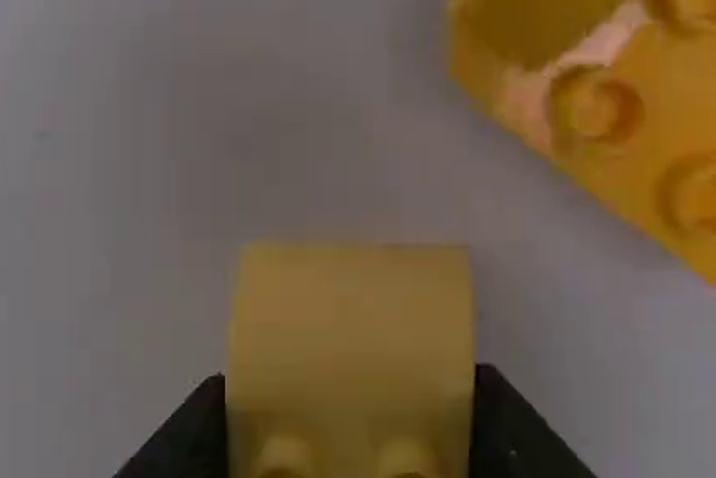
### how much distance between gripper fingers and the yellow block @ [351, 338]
Approximately 2.0 cm

